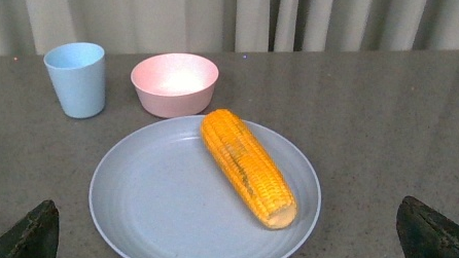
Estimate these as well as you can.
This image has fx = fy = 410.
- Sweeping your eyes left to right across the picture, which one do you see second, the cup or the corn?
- The corn
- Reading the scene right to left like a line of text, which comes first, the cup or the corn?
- The corn
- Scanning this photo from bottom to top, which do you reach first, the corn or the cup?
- The corn
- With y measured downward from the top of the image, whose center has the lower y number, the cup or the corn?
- The cup
